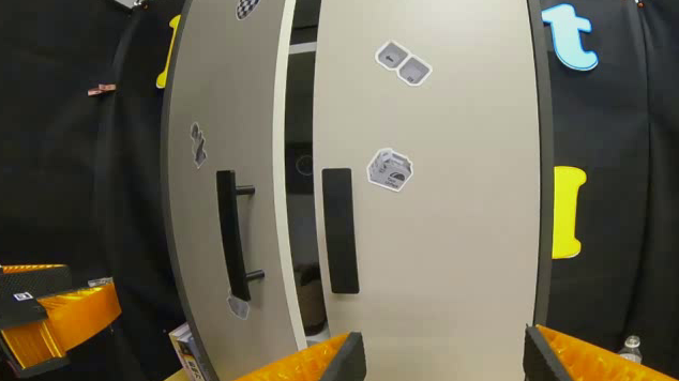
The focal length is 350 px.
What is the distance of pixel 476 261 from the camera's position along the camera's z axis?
1.182 ft

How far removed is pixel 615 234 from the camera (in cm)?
87.1

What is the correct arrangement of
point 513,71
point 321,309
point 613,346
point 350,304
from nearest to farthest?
point 513,71 < point 350,304 < point 321,309 < point 613,346

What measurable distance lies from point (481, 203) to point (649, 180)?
3.359ft

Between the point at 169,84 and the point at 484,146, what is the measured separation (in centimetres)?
44.5

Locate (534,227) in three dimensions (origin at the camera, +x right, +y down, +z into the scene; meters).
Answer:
(0.218, 0.050, 0.340)

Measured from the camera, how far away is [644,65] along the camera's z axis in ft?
2.652

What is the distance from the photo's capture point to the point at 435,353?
0.385 m

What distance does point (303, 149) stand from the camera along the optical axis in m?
0.730

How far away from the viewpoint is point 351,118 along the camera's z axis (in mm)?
383

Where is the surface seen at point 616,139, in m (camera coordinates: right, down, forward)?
(0.903, -0.196, 0.856)

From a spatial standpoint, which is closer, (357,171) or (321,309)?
(357,171)

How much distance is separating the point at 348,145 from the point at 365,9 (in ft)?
0.640

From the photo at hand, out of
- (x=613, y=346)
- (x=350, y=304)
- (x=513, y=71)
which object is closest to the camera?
(x=513, y=71)

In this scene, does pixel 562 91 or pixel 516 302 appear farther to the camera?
pixel 562 91

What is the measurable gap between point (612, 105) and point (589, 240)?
0.541 meters

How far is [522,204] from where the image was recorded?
0.342m

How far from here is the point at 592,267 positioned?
89.4 centimetres

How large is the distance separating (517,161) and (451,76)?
13.3cm

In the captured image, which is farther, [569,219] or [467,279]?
[569,219]

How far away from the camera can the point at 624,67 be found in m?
0.830

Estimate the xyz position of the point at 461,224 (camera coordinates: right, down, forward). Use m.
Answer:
(0.133, 0.043, 0.361)

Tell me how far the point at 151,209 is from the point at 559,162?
4.410ft
